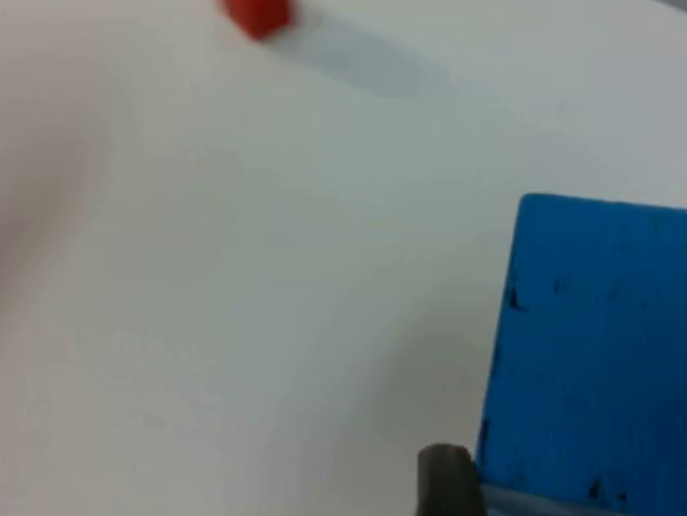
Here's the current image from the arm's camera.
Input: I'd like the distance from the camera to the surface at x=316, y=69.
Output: Roughly 396 mm.
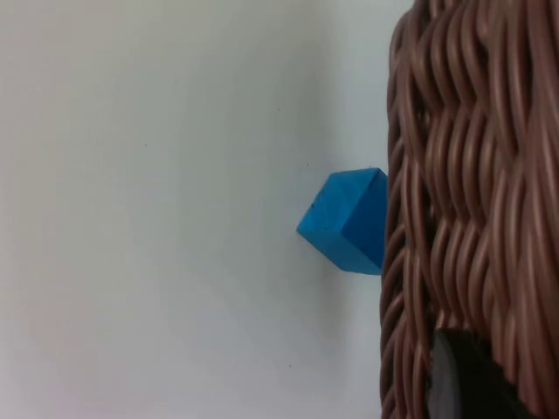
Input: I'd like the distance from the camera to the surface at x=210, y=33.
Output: Roughly 328 mm.
